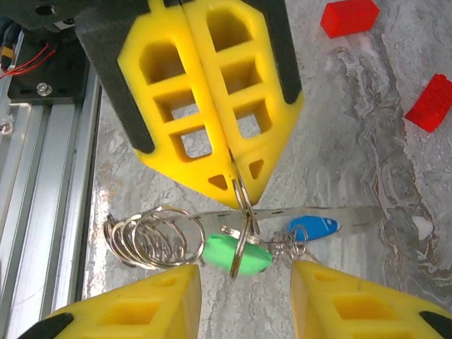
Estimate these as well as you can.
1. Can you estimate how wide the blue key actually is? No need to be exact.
2 cm.
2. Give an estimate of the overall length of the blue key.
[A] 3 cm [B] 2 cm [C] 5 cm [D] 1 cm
C
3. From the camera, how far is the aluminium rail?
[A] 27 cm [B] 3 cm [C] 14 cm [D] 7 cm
A
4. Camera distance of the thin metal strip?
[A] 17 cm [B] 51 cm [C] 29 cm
C
